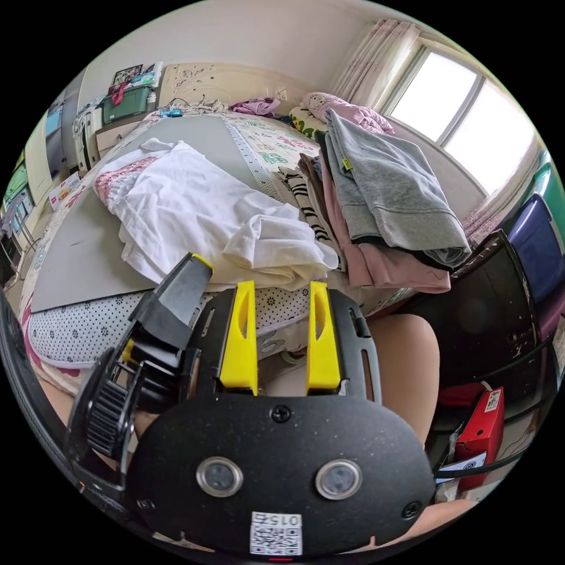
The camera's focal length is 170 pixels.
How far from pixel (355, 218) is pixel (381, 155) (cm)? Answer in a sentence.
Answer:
Between pixel (381, 155) and pixel (355, 218), the distance is 25.0cm.
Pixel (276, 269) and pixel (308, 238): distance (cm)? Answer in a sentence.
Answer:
Pixel (276, 269) and pixel (308, 238) are 8.4cm apart.
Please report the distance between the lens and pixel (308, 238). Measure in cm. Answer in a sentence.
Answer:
Looking through the camera, pixel (308, 238) is about 29.2cm away.
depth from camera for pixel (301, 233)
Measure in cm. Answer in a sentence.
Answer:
From the viewpoint of this photo, pixel (301, 233) is 28.7cm away.
